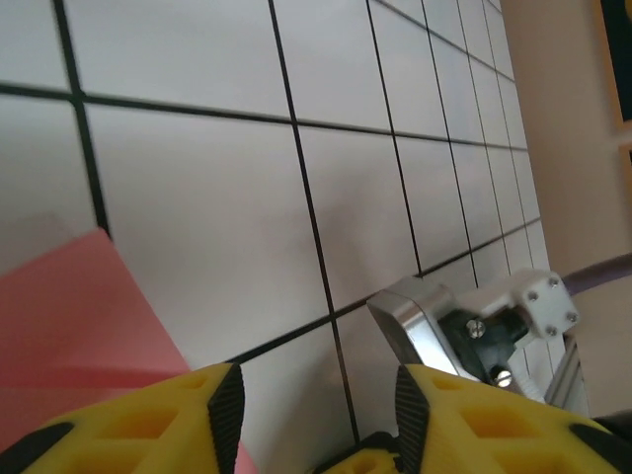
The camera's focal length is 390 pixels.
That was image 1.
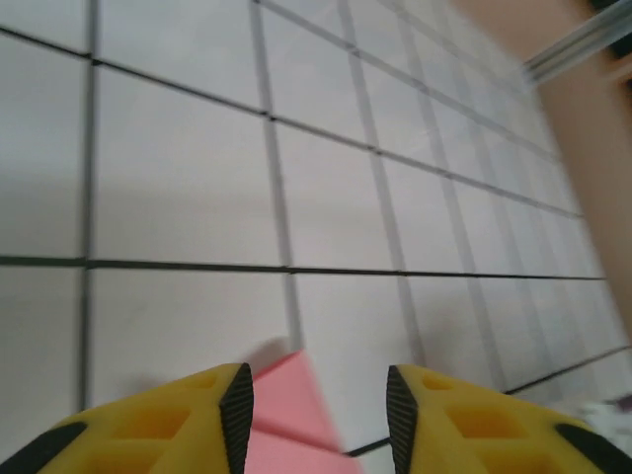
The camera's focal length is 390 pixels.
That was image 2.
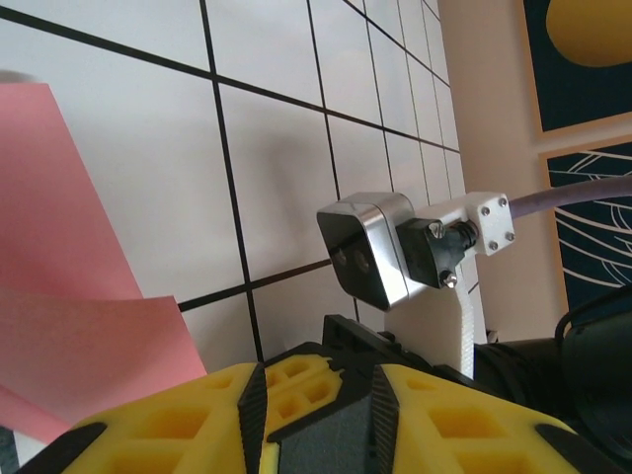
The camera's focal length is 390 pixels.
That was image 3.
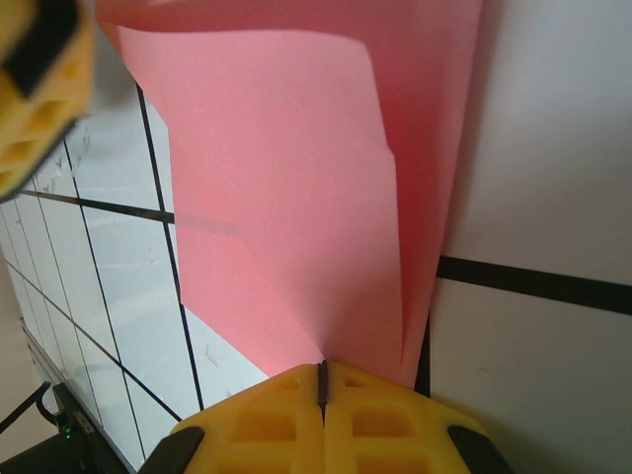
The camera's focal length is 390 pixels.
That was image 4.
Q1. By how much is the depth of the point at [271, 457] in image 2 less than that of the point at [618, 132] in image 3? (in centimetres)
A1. 38.1 centimeters

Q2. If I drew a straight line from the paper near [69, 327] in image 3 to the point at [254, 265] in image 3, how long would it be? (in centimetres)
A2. 8.7 centimeters

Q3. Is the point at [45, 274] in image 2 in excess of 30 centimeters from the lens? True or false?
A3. false

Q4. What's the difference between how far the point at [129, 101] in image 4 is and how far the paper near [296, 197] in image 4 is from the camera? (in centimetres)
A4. 5.1 centimeters

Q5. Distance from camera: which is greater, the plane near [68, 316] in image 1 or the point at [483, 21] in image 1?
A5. the point at [483, 21] in image 1

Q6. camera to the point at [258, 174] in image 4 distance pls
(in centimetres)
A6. 8.9 centimeters

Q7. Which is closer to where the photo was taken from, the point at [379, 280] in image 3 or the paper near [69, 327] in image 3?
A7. the paper near [69, 327] in image 3

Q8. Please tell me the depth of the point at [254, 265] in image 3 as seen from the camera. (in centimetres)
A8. 19.1 centimeters

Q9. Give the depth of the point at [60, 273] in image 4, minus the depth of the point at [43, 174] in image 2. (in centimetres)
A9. 13.1 centimeters

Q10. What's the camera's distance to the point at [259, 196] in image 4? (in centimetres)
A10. 9.1 centimeters

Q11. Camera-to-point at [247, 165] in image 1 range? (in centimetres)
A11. 17.0 centimeters

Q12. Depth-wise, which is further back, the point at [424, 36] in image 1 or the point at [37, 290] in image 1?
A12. the point at [424, 36] in image 1

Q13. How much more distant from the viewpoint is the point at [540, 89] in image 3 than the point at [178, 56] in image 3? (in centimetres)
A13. 42.5 centimeters

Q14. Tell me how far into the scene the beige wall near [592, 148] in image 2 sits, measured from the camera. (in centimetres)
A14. 67.8 centimeters

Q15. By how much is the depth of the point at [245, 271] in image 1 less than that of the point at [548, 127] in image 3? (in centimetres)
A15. 43.0 centimeters

